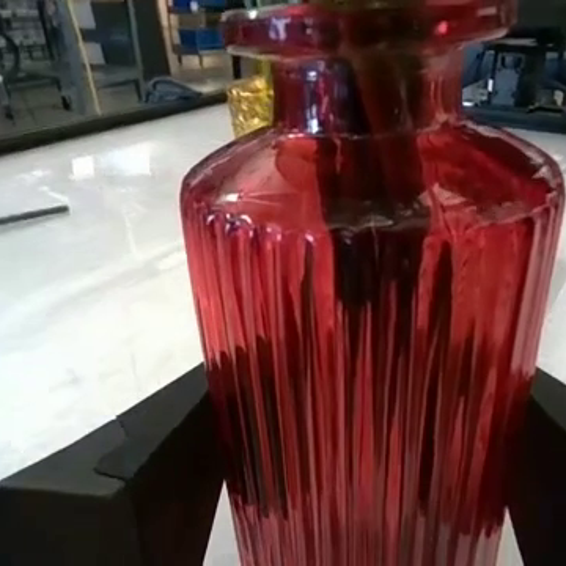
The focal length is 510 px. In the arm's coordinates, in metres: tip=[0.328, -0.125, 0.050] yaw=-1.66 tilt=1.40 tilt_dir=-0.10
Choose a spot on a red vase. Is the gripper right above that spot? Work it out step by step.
Red vase: pixel (371, 283)
Spot straight below the gripper: (329, 553)
Gap right in the image ≈ -0.004 m
Gap up in the image ≈ -0.031 m (measured parallel to the ground, though from here the point appears above the landing spot)
Image right, in the arm's axes = (cos(yaw), sin(yaw)) = (cos(-1.66), sin(-1.66)) = (-0.089, -0.996)
Image up, in the arm's axes = (-sin(yaw), cos(yaw)) = (0.996, -0.089)
Move = gap right · image right + gap up · image up = -0.004 · (-0.089, -0.996) + (-0.031) · (0.996, -0.089) = (-0.031, 0.007) m
New position = tip + move = (0.328, -0.125) + (-0.031, 0.007) = (0.297, -0.118) m
Distance to move = √((-0.031)² + 0.007²) = 0.032 m
Lined up (within 0.02 m)? 0.032 ≥ 0.02, so no
